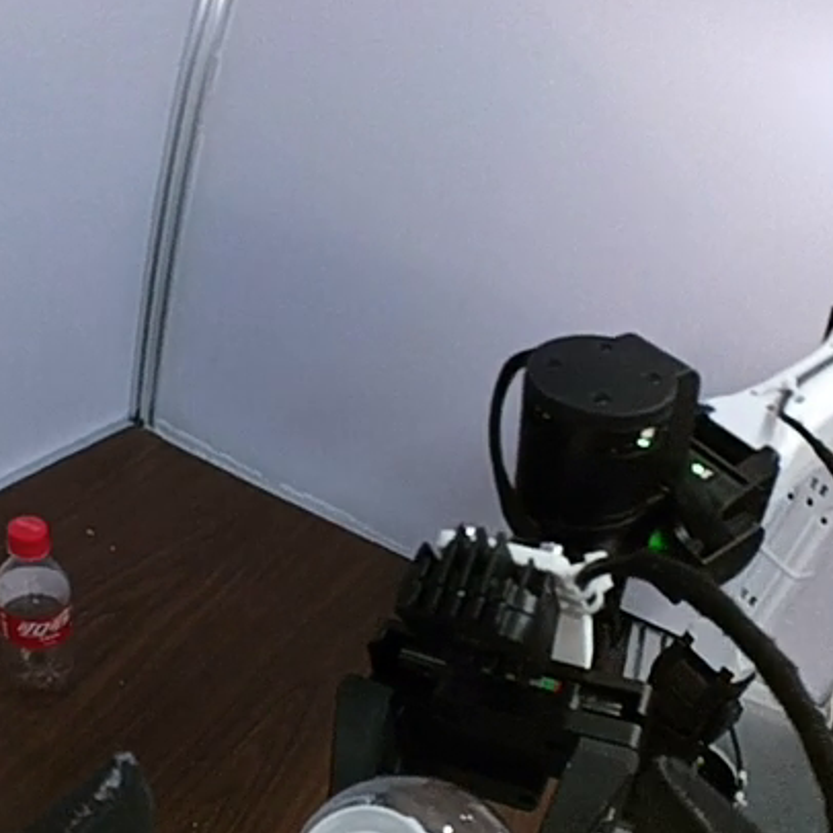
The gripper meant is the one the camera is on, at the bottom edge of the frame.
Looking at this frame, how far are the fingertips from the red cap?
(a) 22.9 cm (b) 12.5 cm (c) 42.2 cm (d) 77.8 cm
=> c
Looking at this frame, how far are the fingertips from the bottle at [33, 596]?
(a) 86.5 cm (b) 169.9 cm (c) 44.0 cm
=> c
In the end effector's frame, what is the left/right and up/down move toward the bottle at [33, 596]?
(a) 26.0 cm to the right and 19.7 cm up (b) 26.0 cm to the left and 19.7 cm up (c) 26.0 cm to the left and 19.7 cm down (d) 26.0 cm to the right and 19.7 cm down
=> c
